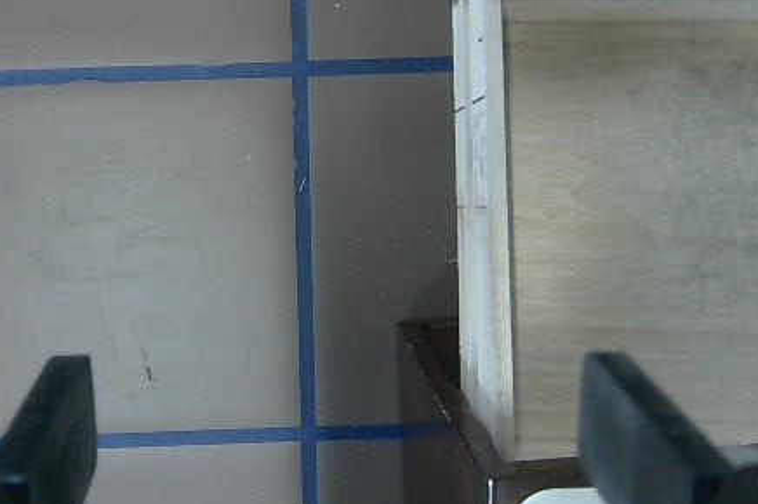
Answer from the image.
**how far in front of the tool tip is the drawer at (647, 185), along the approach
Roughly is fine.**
Still 25cm.

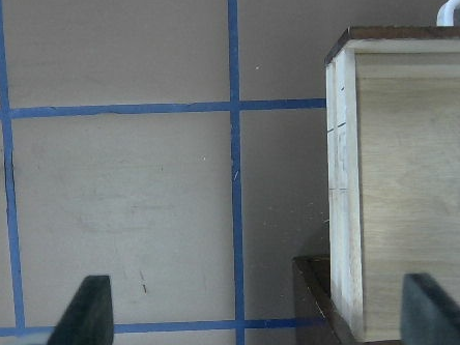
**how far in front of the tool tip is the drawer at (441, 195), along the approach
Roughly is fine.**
Still 24cm.

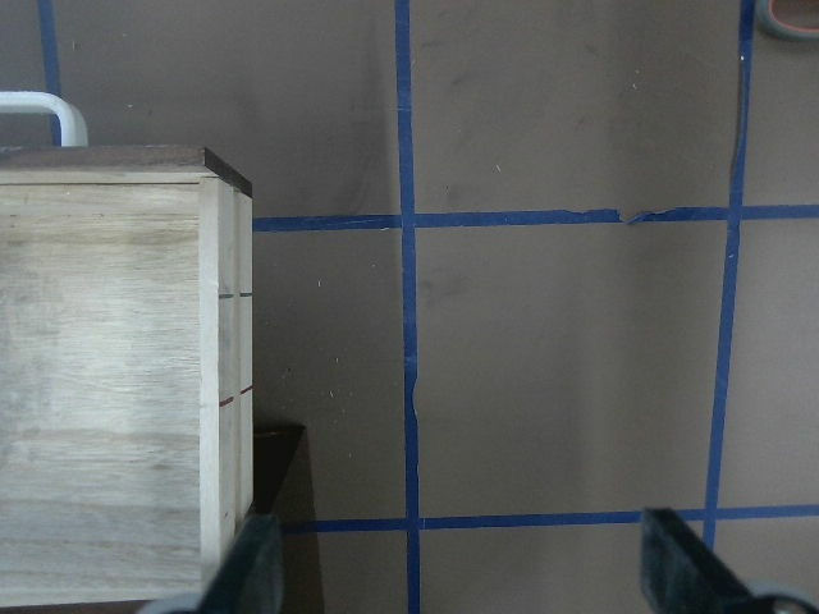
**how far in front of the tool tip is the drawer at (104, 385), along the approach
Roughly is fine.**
Still 17cm.

